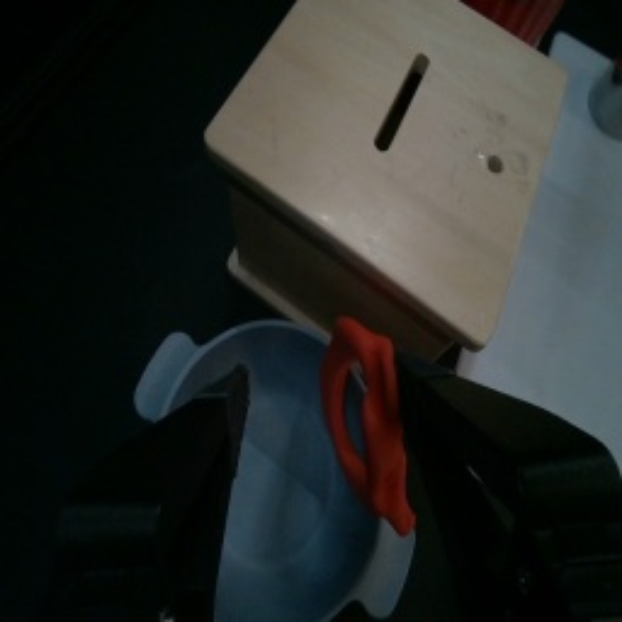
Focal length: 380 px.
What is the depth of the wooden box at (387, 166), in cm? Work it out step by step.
Physical size ≈ 15.8 cm
Edges: (216, 115), (528, 208)
Apparent size = sqrt((528 - 216)^2 + (208 - 115)^2) = 326 px
Depth = focal length * physical size / apparent size = 380 * 15.8 / 326 = 18.4 cm
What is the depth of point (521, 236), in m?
0.181
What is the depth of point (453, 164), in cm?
19.1
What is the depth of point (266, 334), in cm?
22.0
